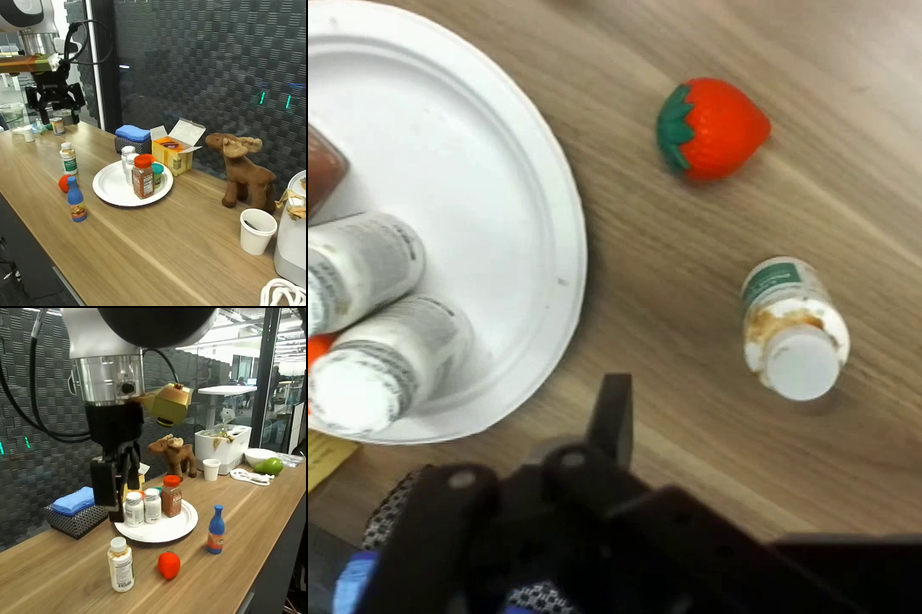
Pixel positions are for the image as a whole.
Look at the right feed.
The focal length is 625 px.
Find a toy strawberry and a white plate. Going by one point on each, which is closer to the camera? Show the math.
Toy strawberry: pixel (723, 128), depth ≈ 25.9 cm
White plate: pixel (502, 213), depth ≈ 31.6 cm
Compare the depths: 25.9 < 31.6
Closer to the camera: toy strawberry
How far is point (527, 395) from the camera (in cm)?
32.6
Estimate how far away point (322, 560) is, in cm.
53.8
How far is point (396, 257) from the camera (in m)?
0.30
